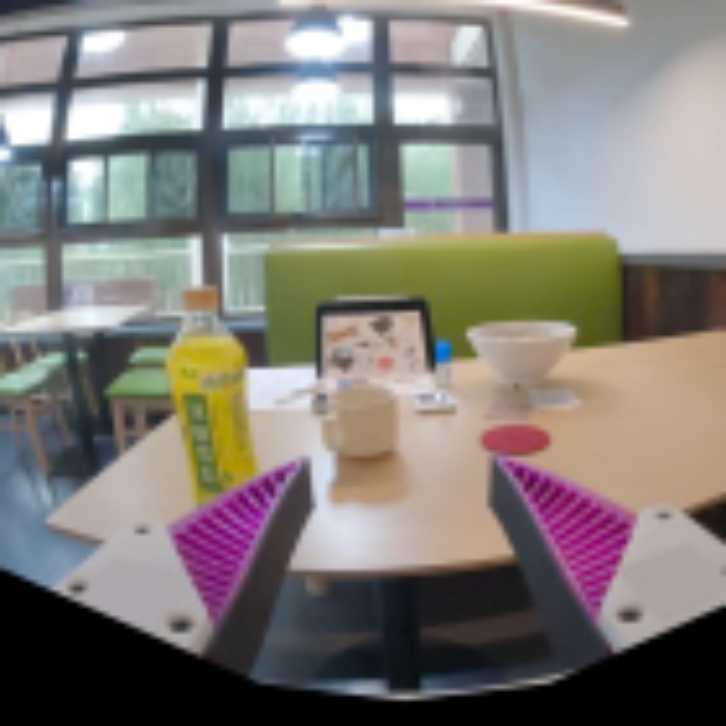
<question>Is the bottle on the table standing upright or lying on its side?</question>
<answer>The bottle is standing upright.</answer>
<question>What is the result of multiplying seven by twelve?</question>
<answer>Seven multiplied by twelve equals eighty-four.</answer>
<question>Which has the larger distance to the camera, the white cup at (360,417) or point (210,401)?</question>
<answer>the white cup at (360,417)</answer>
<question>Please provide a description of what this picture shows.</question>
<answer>Two purple-ribbed gripper fingers extend towards a light wooden table set with several objects, in a room with large windows and green seating.</answer>
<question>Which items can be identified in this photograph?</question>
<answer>The photograph shows a bottle of yellow drink, a light-coloured mug, a white bowl, a red disc, a green bench, tables, windows and two gripper fingers.</answer>
